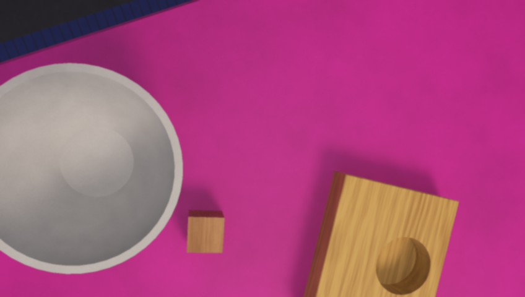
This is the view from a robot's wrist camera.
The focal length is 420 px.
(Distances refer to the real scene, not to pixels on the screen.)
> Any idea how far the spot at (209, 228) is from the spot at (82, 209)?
7.9 cm
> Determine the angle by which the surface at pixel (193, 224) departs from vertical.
90 degrees
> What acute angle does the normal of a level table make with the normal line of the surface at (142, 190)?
52 degrees
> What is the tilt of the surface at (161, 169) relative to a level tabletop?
60 degrees
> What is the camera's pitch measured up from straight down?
10 degrees
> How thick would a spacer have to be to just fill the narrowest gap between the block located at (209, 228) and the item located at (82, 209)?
2.0 cm
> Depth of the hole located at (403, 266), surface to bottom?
1.9 cm
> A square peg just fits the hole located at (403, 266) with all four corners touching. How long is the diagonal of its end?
3.9 cm
